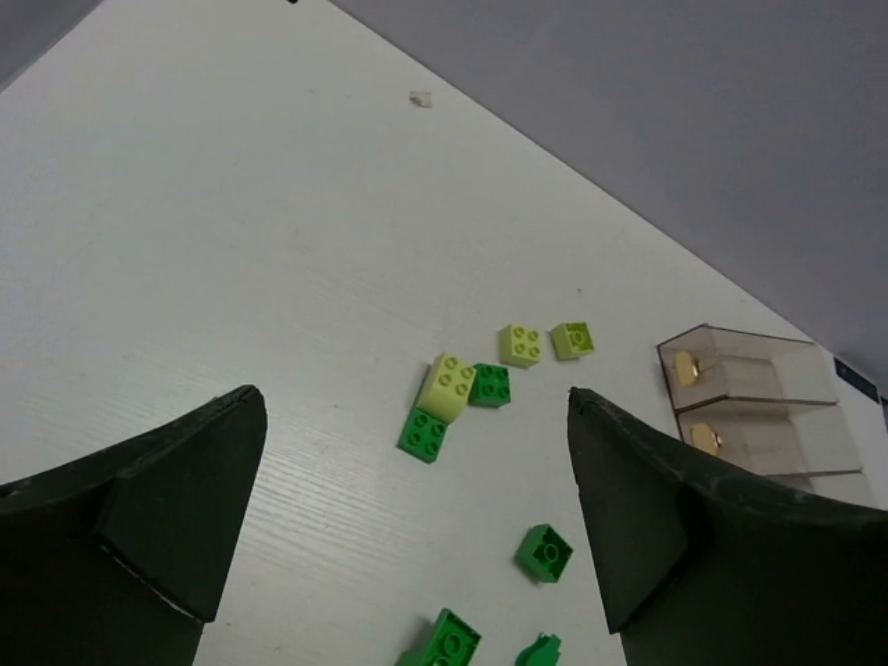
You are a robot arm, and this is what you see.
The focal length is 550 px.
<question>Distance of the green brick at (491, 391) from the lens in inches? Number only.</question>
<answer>18.0</answer>
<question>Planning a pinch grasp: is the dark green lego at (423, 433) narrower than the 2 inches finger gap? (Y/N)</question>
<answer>Y.</answer>
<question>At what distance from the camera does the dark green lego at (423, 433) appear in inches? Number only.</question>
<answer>16.8</answer>
